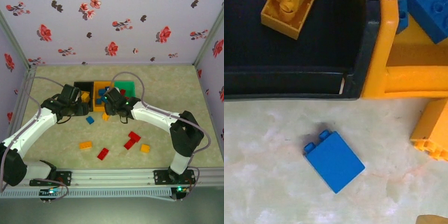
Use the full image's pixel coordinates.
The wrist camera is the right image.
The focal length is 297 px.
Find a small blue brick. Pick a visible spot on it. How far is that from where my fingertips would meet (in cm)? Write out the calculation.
Where the fingertips would meet: at (314, 210), depth: about 9.5 cm
Small blue brick: at (334, 161), depth: about 23.1 cm
Ahead = object depth - fingertip depth = 23.1 - 9.5 = 13.6 cm
Right of the fingertips: about 1.7 cm
Down from the fingertips: about 0.4 cm
Distance = sqrt(ahead^2 + right^2 + down^2) = sqrt(13.6^2 + 1.7^2 + 0.4^2) = 13.7 cm
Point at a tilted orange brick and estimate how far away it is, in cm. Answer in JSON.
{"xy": [444, 130], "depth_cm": 23.0}
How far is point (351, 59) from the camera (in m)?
0.204
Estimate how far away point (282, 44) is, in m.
0.243
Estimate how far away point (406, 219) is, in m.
0.252
